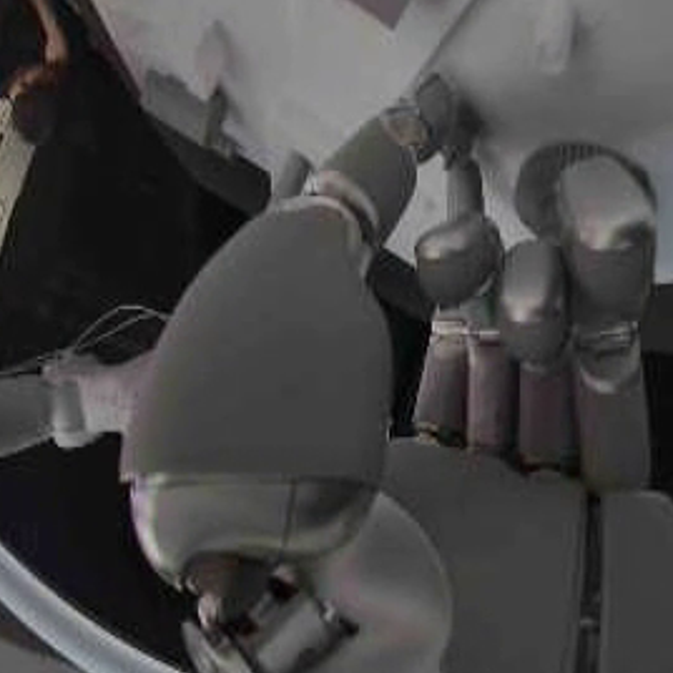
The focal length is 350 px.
The vector from the small peg near (x=551, y=26) to the surface at (x=156, y=212) has a length of fifty-four inches.
The vector from the surface at (x=156, y=151) to the surface at (x=277, y=11) has a length of fifty-three inches.
The vector from the surface at (x=458, y=56) to the surface at (x=624, y=64) has a length of two inches.
The depth of the surface at (x=624, y=64) is two inches.
The surface at (x=463, y=26) sits three inches from the camera.
Along the camera's viewing axis, the surface at (x=156, y=151) is forty-six inches out.
Relative to the camera, the small peg near (x=551, y=26) sits at a depth of two inches.
